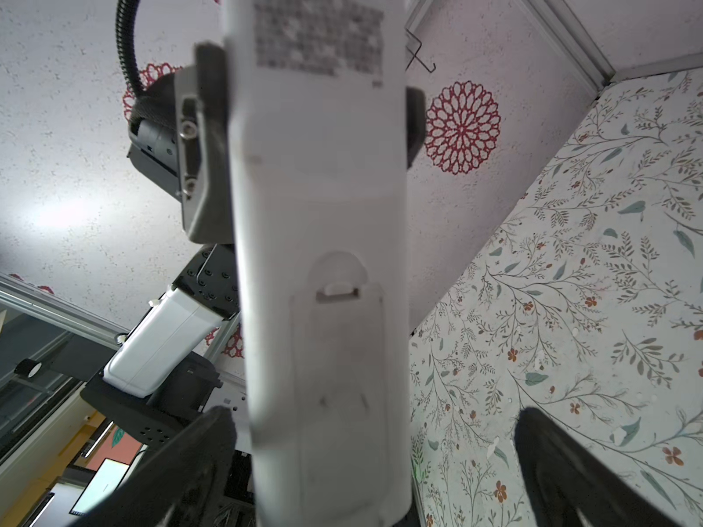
Checking: how far is the point at (x=217, y=494) from my camera right now?
1. 52 millimeters
2. 158 millimeters
3. 30 millimeters
4. 91 millimeters
4. 91 millimeters
How far off is the point at (x=133, y=390) from whoever took this picture?
1. 2928 millimeters
2. 302 millimeters
3. 1373 millimeters
4. 643 millimeters
2. 302 millimeters
Is the distance from the camera to the point at (x=82, y=326) smaller than the distance from the camera to the point at (x=567, y=251)?
1. Yes
2. No
2. No
What distance is there between the point at (x=579, y=460) and the point at (x=133, y=390)?
1. 213 millimeters
2. 357 millimeters
2. 357 millimeters
Quick one: the point at (x=614, y=198) or the point at (x=579, y=460), which is farther out from the camera?
1. the point at (x=614, y=198)
2. the point at (x=579, y=460)
1. the point at (x=614, y=198)
Find the distance between the point at (x=483, y=466) and the camera.
1. 388 millimeters
2. 267 millimeters
1. 388 millimeters
